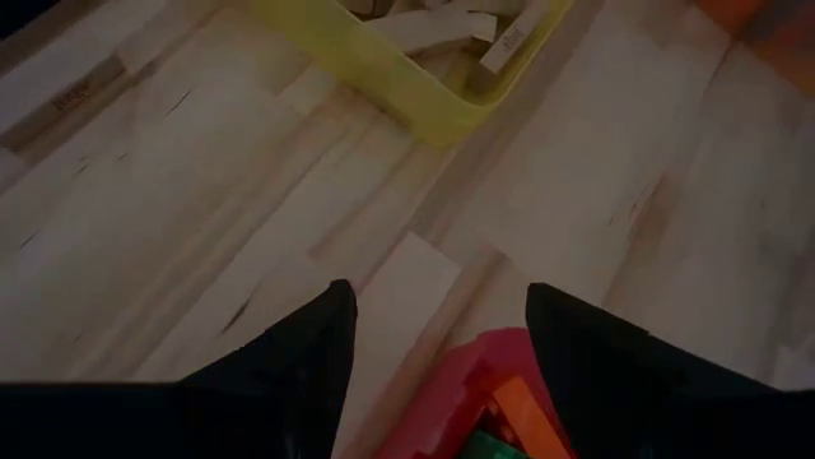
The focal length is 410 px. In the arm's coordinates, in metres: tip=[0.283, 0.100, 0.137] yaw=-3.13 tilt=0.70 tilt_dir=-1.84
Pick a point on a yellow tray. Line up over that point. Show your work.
Yellow tray: pixel (439, 110)
Where the gripper would land: (373, 341)
Error right in the picture ≈ 0.027 m
Error up in the picture ≈ 0.124 m
Picture right, in the arm's axes = (cos(yaw), sin(yaw)) = (cos(-3.13), sin(-3.13)) = (-1.000, -0.012)
Picture up, in the arm's axes = (-sin(yaw), cos(yaw)) = (0.012, -1.000)
Move = error right × picture right + error up × picture up = 0.027 × (-1.000, -0.012) + 0.124 × (0.012, -1.000) = (-0.026, -0.124) m
Target = tip + move = (0.283, 0.100) + (-0.026, -0.124) = (0.257, -0.024) m
Length of the move = √((-0.026)² + (-0.124)²) = 0.127 m
Lined up before moving (within 0.02 m)? 0.127 ≥ 0.02, so no
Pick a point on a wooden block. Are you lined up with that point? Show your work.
Wooden block: pixel (504, 49)
Where the gripper would land: (373, 341)
Error right in the picture ≈ 0.080 m
Error up in the picture ≈ 0.193 m
Picture right, in the arm's axes = (cos(yaw), sin(yaw)) = (cos(-3.13), sin(-3.13)) = (-1.000, -0.012)
Picture up, in the arm's axes = (-sin(yaw), cos(yaw)) = (0.012, -1.000)
Move = error right × picture right + error up × picture up = 0.080 × (-1.000, -0.012) + 0.193 × (0.012, -1.000) = (-0.078, -0.194) m
Target = tip + move = (0.283, 0.100) + (-0.078, -0.194) = (0.205, -0.094) m
Length of the move = √((-0.078)² + (-0.194)²) = 0.209 m
Lined up (within 0.02 m)? 0.209 ≥ 0.02, so no
